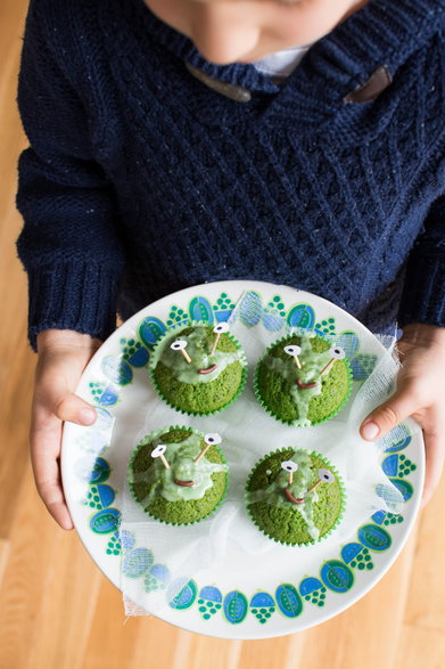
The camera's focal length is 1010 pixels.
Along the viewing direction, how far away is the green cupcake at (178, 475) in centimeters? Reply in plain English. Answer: Approximately 71.3 centimeters.
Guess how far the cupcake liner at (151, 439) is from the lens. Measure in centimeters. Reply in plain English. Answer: Depth: 72.2 centimeters.
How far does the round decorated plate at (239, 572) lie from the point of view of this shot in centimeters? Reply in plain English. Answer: Around 69.1 centimeters.
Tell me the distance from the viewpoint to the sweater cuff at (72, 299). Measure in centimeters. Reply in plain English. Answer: The depth is 71.0 centimeters.
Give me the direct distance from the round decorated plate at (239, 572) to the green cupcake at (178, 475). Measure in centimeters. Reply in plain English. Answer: 8.0 centimeters or so.
